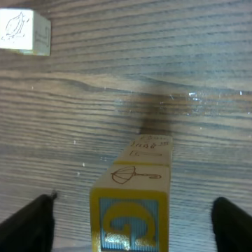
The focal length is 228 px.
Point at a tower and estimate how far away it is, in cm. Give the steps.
Pixel: (129, 196)
Endpoints: (90, 191), (169, 195)
Size in pixels = √((169 − 90)² + (195 − 191)²) = 79 px
Real size ≈ 2.8 cm
Depth = focal length × real size ÷ size in pixels = 228 × 2.8 ÷ 79 = 8.1 cm
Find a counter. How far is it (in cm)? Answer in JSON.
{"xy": [246, 63], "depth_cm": 18.5}
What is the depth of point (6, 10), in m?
0.179
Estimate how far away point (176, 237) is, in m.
0.210
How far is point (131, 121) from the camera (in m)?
0.204
